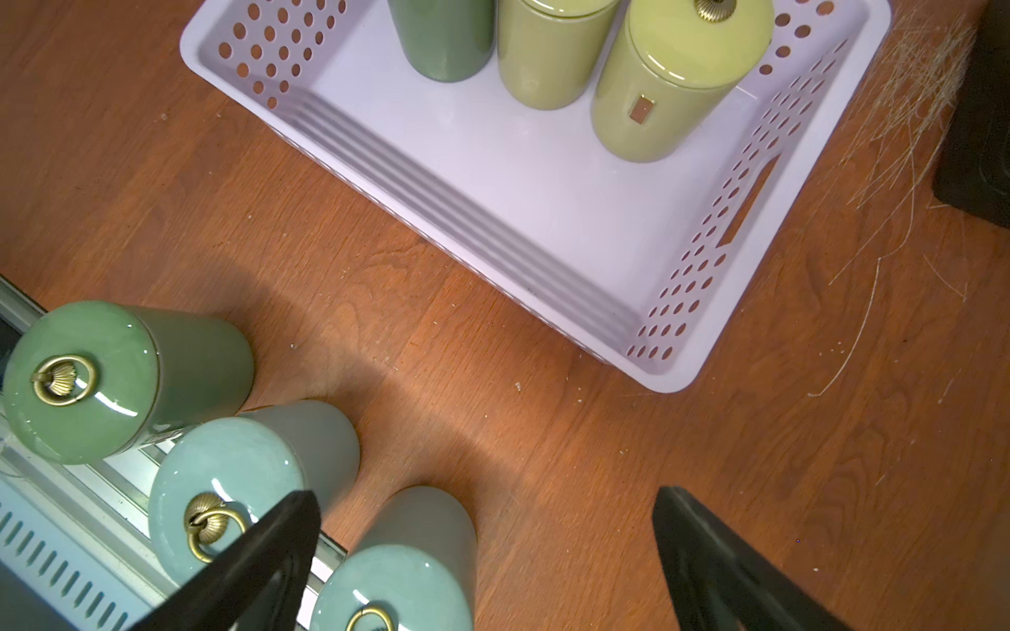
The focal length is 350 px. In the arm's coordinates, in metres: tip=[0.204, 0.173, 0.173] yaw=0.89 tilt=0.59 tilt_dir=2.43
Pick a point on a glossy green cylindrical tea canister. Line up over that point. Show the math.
Glossy green cylindrical tea canister: pixel (113, 375)
Spot straight below the gripper: (487, 416)
Gap right in the picture ≈ -0.187 m
Gap up in the picture ≈ 0.027 m
Picture right, in the arm's axes = (cos(yaw), sin(yaw)) = (cos(0.89), sin(0.89)) = (0.629, 0.777)
Picture up, in the arm's axes = (-sin(yaw), cos(yaw)) = (-0.777, 0.629)
Move = gap right × picture right + gap up × picture up = -0.187 × (0.629, 0.777) + 0.027 × (-0.777, 0.629) = (-0.139, -0.128) m
Target = tip + move = (0.204, 0.173) + (-0.139, -0.128) = (0.065, 0.045) m
Distance to move = √((-0.139)² + (-0.128)²) = 0.189 m
Lined up already (within 0.02 m)? 0.189 ≥ 0.02, so no
